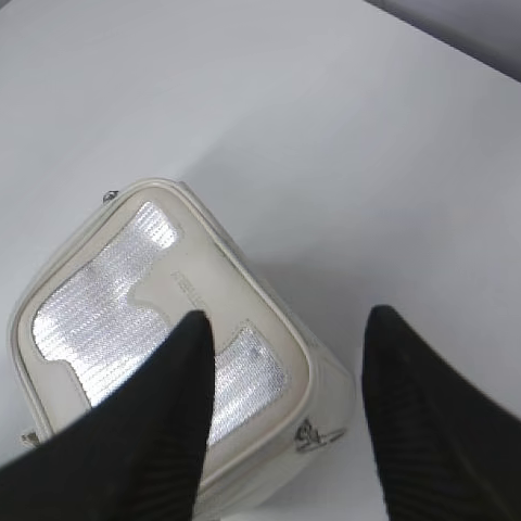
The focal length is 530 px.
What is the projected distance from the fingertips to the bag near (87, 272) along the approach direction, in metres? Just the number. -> 0.184
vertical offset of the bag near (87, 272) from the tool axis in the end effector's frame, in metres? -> down by 0.075
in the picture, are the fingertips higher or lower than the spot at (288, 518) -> higher
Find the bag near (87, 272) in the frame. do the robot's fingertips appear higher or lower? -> lower
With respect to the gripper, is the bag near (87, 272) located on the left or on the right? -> left
